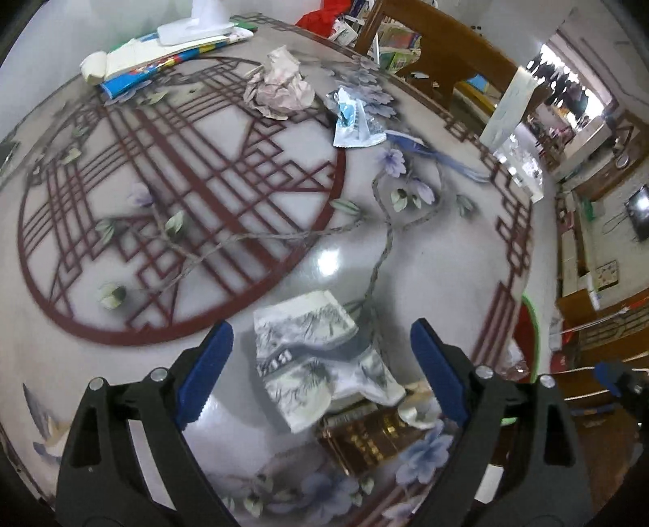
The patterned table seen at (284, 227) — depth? Maybe 0.201m.
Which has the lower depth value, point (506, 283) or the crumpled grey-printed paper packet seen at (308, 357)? The closer one is the crumpled grey-printed paper packet seen at (308, 357).
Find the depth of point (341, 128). The camera is 0.244m from point (341, 128).
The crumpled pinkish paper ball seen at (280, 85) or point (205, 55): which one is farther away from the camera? My answer is point (205, 55).
